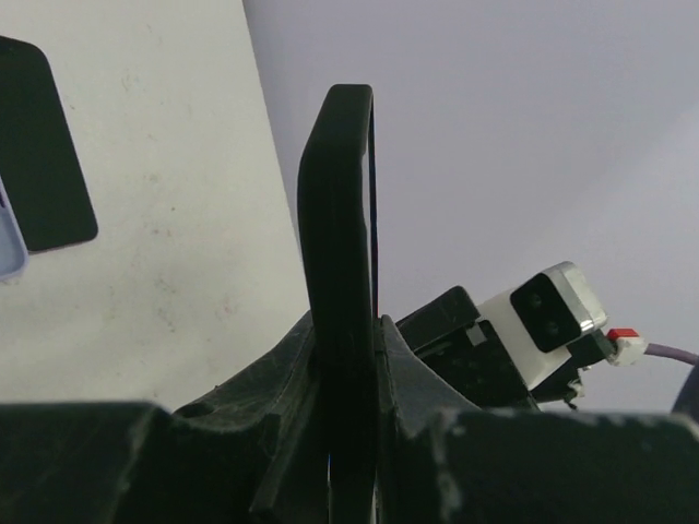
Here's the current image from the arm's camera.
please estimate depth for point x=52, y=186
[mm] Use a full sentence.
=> The camera is separated from point x=52, y=186 by 348 mm.
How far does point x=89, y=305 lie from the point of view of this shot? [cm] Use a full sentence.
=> The z-distance from the camera to point x=89, y=305 is 36.7 cm.
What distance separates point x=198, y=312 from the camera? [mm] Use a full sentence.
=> The camera sees point x=198, y=312 at a depth of 497 mm.
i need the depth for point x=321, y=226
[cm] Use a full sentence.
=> In this image, the depth of point x=321, y=226 is roughly 8.3 cm.
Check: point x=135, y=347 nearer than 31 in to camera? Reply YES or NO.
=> YES
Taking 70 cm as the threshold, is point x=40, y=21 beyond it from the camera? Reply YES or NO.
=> NO
